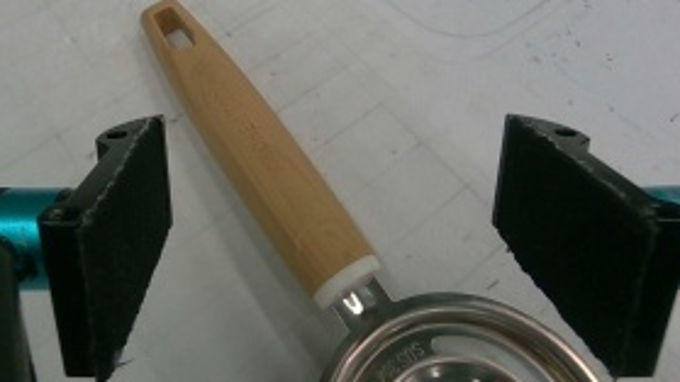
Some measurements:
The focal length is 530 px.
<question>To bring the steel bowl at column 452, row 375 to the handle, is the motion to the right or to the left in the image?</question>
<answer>left</answer>
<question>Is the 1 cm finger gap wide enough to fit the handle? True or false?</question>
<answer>false</answer>
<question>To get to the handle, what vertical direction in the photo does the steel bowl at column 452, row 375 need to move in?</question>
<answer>up</answer>
